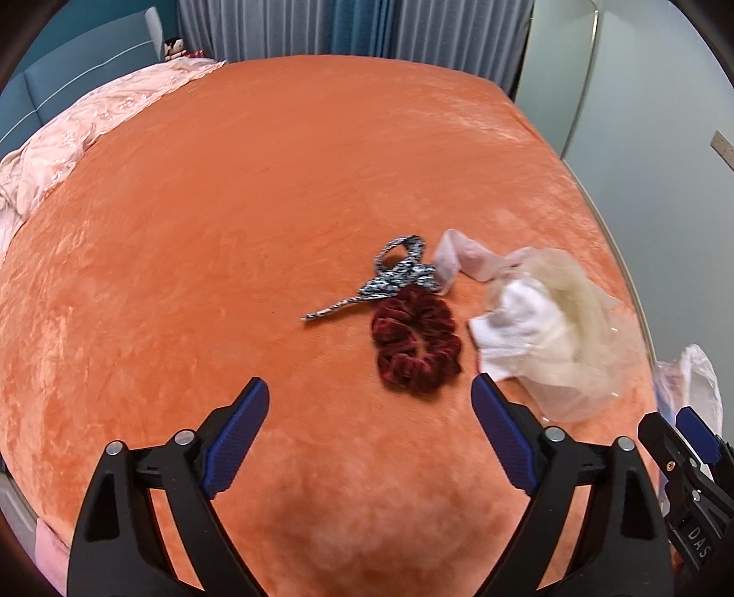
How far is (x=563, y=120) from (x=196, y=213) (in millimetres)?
2200

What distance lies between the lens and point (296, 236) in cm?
28.8

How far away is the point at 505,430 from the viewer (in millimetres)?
78

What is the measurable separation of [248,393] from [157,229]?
0.33 meters

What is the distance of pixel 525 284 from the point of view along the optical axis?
201mm

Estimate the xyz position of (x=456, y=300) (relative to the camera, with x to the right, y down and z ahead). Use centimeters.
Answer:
(8.4, 0.2, 25.8)

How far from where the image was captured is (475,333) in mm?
228

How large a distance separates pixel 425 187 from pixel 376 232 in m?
0.12

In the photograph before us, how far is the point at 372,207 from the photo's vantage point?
322 millimetres

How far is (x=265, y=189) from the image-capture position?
1.094 ft

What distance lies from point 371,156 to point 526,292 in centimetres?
31.0

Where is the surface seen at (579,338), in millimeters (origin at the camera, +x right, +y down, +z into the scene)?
(170, 32, 179)

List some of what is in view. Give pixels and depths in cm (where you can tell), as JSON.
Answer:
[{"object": "patterned hair tie", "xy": [395, 280]}, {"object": "dark red scrunchie", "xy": [415, 342], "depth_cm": 21.4}]

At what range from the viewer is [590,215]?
0.39m

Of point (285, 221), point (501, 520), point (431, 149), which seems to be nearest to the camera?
point (501, 520)

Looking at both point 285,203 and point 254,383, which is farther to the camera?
point 285,203

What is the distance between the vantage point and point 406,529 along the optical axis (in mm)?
147

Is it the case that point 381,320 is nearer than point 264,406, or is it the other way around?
point 264,406
